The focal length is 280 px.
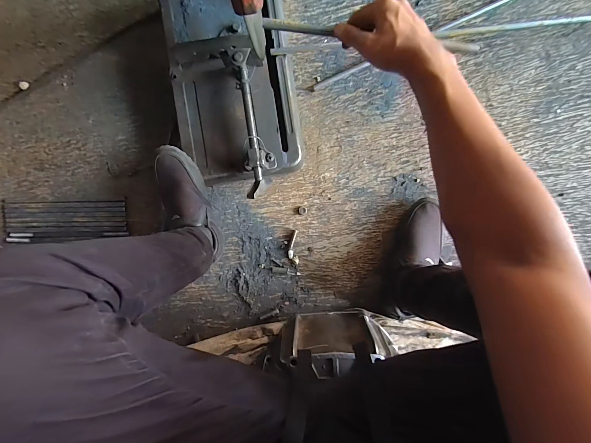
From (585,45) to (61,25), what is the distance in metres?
1.183

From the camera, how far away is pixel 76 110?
658 millimetres

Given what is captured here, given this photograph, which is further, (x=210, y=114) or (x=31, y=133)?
(x=31, y=133)

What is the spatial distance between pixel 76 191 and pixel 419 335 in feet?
2.883

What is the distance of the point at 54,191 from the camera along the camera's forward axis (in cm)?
66.3

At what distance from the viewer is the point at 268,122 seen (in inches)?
22.76

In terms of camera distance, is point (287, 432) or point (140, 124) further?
point (140, 124)

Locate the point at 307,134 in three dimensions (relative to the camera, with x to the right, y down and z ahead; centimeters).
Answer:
(2.7, -20.2, 64.4)

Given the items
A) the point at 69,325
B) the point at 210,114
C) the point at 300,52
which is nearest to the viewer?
the point at 69,325

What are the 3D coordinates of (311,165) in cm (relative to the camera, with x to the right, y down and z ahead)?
(3.6, -13.1, 64.5)

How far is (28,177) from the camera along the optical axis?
0.669 meters

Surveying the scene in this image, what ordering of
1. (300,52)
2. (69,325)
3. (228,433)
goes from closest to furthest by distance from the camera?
1. (69,325)
2. (228,433)
3. (300,52)

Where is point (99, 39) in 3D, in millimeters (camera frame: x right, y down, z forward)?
(-459, -425, 649)

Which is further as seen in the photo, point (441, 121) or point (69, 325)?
point (441, 121)

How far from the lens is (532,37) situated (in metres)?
0.609

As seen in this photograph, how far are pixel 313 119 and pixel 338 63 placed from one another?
0.447ft

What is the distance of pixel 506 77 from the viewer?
612 mm

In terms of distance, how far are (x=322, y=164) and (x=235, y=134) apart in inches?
8.04

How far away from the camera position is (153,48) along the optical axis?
25.46 inches

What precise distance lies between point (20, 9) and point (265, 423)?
3.335 feet

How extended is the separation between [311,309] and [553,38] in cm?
79.9

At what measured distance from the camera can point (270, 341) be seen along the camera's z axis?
0.660 m

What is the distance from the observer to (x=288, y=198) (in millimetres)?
652
